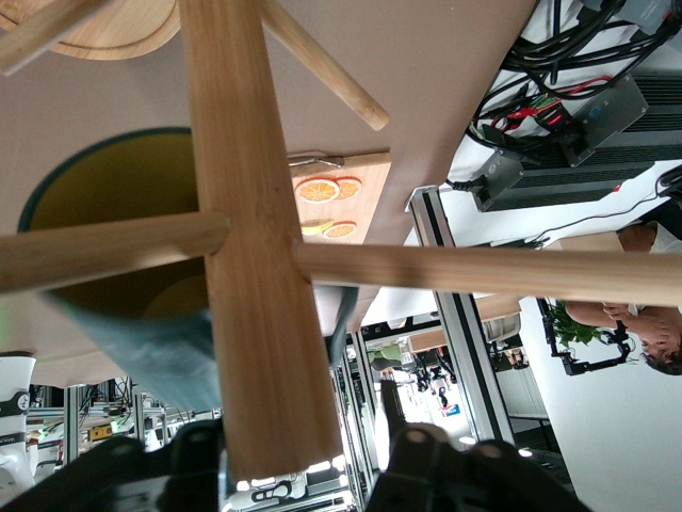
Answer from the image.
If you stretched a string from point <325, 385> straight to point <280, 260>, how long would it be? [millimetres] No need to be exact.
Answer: 37 millimetres
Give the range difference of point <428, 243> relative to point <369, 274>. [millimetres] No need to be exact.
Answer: The gap is 507 millimetres.
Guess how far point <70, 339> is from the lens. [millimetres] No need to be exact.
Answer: 1015 millimetres, roughly.
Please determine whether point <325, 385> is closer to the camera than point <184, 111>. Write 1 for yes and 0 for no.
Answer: 1
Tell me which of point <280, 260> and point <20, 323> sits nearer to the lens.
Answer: Looks like point <280, 260>.
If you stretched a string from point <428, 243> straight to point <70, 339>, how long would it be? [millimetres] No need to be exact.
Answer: Roughly 924 millimetres in a straight line.
